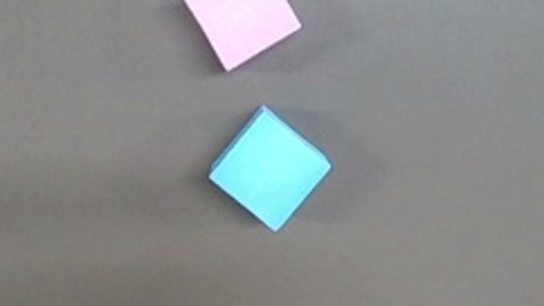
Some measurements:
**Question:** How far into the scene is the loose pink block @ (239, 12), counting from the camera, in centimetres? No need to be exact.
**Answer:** 59 cm.

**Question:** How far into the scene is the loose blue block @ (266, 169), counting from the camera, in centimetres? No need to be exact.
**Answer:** 59 cm.

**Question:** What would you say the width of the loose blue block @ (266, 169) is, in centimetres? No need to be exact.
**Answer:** Approximately 6 cm.

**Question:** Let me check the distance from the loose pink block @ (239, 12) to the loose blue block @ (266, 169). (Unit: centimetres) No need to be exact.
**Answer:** Roughly 11 cm in a straight line.

